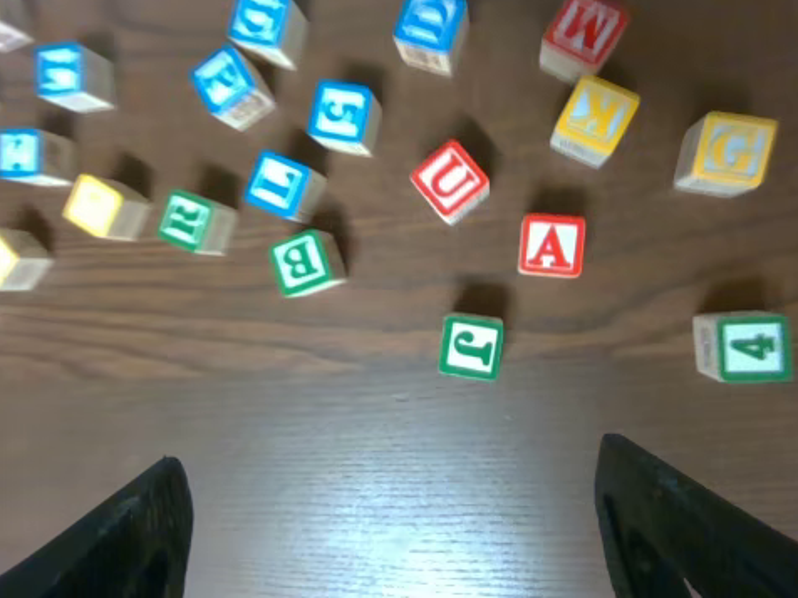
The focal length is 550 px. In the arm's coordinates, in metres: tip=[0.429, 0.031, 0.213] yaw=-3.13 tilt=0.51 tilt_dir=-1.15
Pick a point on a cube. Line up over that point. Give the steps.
Cube: pixel (473, 335)
Where the gripper would land: (457, 374)
Offset right in the picture ~ 0.008 m
Offset up in the picture ~ 0.020 m
Picture right, in the arm's axes = (cos(yaw), sin(yaw)) = (cos(-3.13), sin(-3.13)) = (-1.000, -0.012)
Picture up, in the arm's axes = (-sin(yaw), cos(yaw)) = (0.012, -1.000)
Move = offset right * picture right + offset up * picture up = 0.008 * (-1.000, -0.012) + 0.020 * (0.012, -1.000) = (-0.008, -0.020) m
Target = tip + move = (0.429, 0.031) + (-0.008, -0.020) = (0.421, 0.011) m
Length of the move = sqrt((-0.008)**2 + (-0.020)**2) = 0.022 m
Lined up to begin with (within 0.02 m)? 0.022 >= 0.02, so no
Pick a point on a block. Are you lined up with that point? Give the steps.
Block: pixel (726, 148)
Where the gripper would land: (457, 374)
Offset right in the picture ~ 0.124 m
Offset up in the picture ~ 0.109 m
Picture right, in the arm's axes = (cos(yaw), sin(yaw)) = (cos(-3.13), sin(-3.13)) = (-1.000, -0.012)
Picture up, in the arm's axes = (-sin(yaw), cos(yaw)) = (0.012, -1.000)
Move = offset right * picture right + offset up * picture up = 0.124 * (-1.000, -0.012) + 0.109 * (0.012, -1.000) = (-0.123, -0.110) m
Target = tip + move = (0.429, 0.031) + (-0.123, -0.110) = (0.306, -0.079) m
Length of the move = sqrt((-0.123)**2 + (-0.110)**2) = 0.165 m
Lined up (within 0.02 m)? 0.165 >= 0.02, so no
